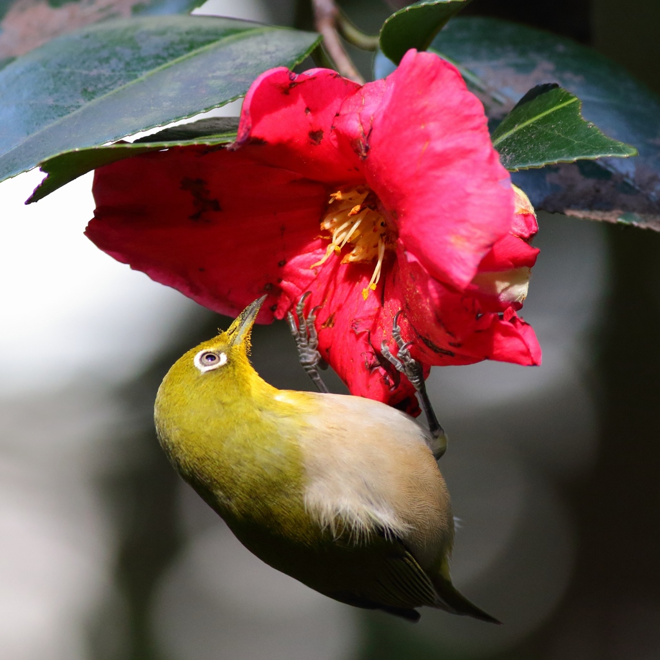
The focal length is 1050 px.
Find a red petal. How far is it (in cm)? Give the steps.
Position in the image: (209, 223)
Edges: (98, 202), (323, 245)
Apparent size = √((323 − 98)² + (245 − 202)²) = 229 px
Physical size ≈ 4.2 cm
Distance from the camera = focal length × physical size ÷ apparent size = 1050 × 4.2 ÷ 229 = 19.3 cm
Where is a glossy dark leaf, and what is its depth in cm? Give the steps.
Position in the image: (124, 150)
Edges: (27, 202), (237, 120)
Apparent size = √((237 − 27)² + (202 − 120)²) = 225 px
Physical size ≈ 3.5 cm
Distance from the camera = focal length × physical size ÷ apparent size = 1050 × 3.5 ÷ 225 = 16.3 cm
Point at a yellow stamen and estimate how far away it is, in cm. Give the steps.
Position in the image: (357, 230)
Edges: (344, 189), (374, 290)
Apparent size = √((374 − 344)² + (290 − 189)²) = 105 px
Physical size ≈ 2.0 cm
Distance from the camera = focal length × physical size ÷ apparent size = 1050 × 2.0 ÷ 105 = 20.0 cm
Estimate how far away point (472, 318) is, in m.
0.161
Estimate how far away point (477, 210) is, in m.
0.150
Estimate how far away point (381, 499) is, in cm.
24.9
